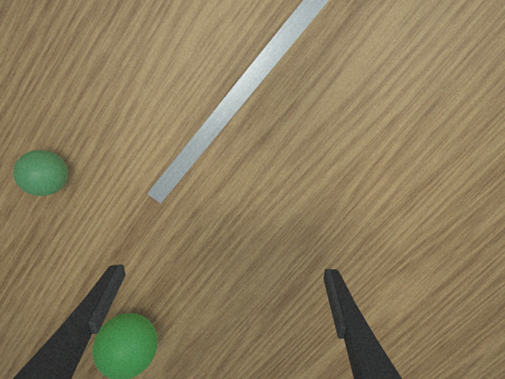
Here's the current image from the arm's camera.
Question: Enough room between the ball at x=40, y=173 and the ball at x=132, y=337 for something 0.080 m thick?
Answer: yes

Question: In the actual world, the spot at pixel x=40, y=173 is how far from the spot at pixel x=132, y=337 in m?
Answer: 0.185 m

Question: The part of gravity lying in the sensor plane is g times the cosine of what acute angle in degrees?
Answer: 70°

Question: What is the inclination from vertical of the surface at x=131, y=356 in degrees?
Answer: 55°

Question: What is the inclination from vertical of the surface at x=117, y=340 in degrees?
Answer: 38°

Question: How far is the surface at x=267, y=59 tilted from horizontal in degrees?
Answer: 0°

